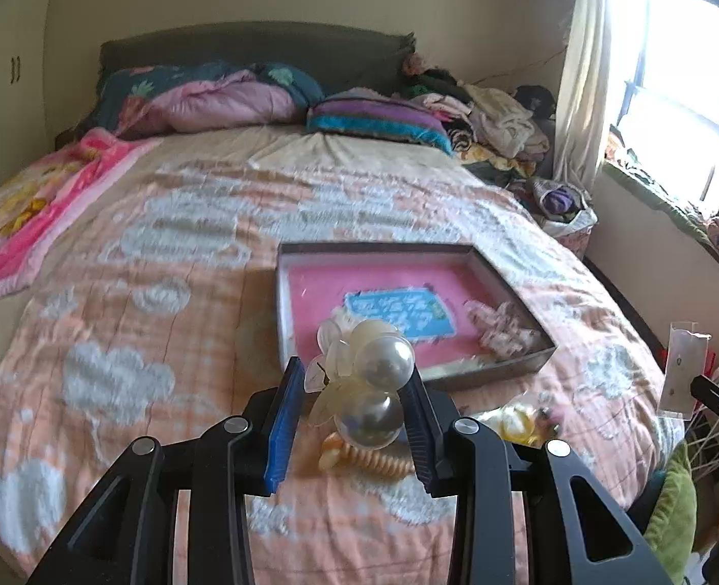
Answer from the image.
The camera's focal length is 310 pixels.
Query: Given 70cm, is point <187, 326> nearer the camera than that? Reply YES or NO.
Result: YES.
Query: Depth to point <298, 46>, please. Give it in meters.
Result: 1.507m.
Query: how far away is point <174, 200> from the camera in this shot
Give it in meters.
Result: 0.527m.
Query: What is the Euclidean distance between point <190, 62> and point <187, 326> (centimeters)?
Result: 202.6cm.
